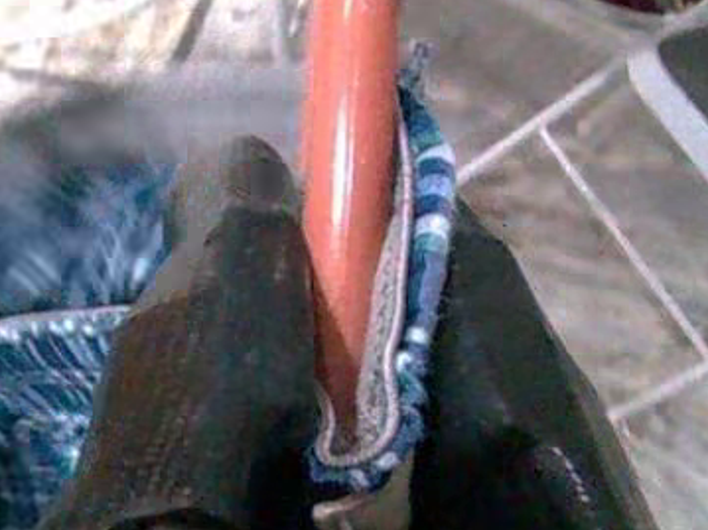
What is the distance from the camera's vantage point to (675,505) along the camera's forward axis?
1210 mm

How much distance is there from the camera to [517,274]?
0.252ft

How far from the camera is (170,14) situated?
44.93 inches

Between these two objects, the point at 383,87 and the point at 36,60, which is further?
the point at 36,60

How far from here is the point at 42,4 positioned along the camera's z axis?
1.033 metres

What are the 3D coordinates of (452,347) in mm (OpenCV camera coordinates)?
(8, 7, 68)

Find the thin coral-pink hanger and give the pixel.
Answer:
[359,18]

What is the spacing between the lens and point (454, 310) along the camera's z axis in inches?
2.77

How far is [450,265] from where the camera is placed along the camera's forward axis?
0.075 metres

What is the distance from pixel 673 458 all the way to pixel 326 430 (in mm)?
1294

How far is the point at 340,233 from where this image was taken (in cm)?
7.3

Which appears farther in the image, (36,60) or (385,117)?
(36,60)

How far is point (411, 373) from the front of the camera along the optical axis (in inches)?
2.62

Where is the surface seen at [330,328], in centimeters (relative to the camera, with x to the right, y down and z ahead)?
(-0.2, 0.5, 7.1)

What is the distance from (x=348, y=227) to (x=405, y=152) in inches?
0.43
